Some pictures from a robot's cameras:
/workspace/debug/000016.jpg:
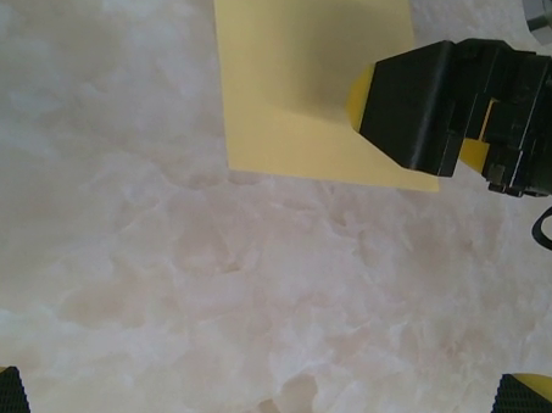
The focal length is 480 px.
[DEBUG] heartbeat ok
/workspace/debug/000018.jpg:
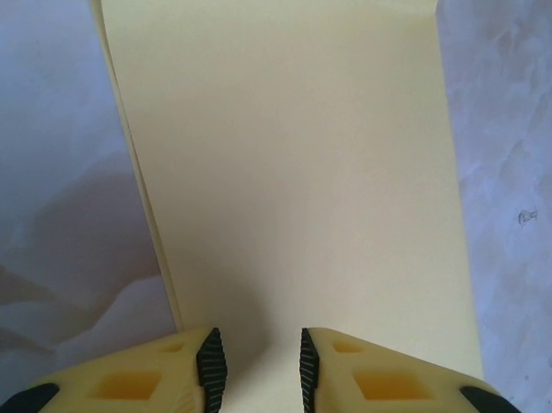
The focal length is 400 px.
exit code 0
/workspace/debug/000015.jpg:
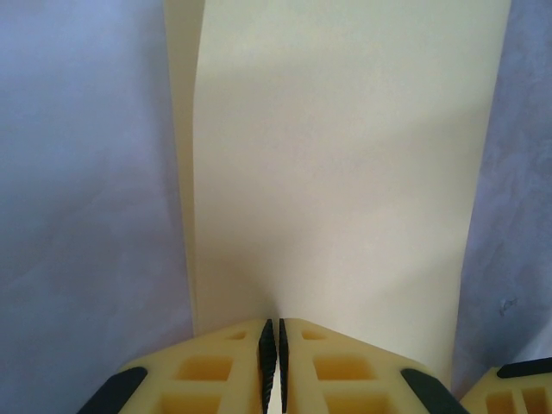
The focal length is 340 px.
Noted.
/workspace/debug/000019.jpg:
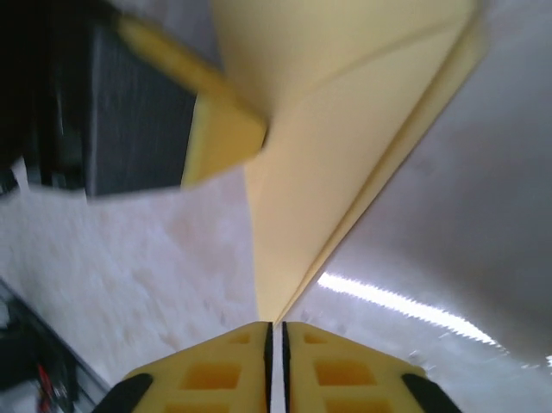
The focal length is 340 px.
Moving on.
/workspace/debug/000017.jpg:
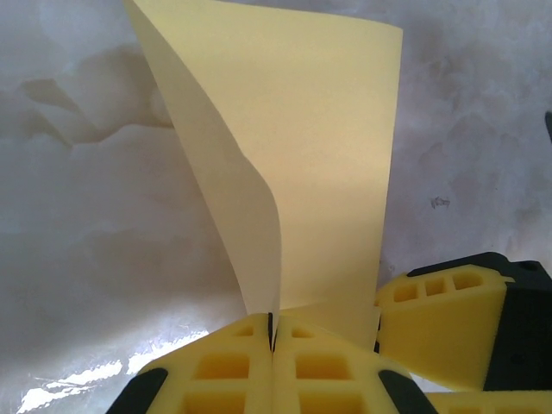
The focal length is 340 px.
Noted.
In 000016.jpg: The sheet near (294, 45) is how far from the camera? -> 30 cm.
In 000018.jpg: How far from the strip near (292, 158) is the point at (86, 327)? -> 6 cm.
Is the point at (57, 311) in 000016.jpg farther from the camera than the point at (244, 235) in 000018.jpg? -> Yes.
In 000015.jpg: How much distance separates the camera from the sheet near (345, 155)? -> 10 cm.
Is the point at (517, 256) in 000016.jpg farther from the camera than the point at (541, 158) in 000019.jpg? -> Yes.
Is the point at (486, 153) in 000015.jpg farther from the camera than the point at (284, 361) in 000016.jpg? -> No.
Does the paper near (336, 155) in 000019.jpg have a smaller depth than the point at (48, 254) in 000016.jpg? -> Yes.
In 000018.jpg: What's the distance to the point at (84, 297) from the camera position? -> 8 cm.
